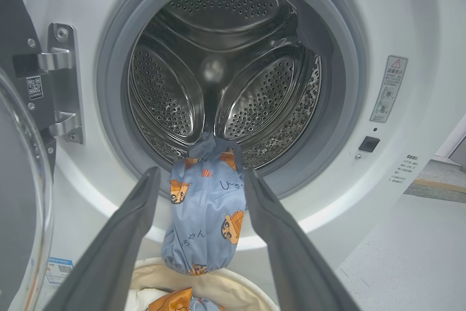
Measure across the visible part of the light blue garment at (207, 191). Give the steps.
Actual size ≈ 26.4 cm
Opposite edges: (197, 275), (214, 137)
Size in pixels = √((214 - 197)² + (275 - 137)²) = 139 px
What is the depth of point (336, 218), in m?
0.35
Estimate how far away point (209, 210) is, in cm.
31.9
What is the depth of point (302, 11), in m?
0.23
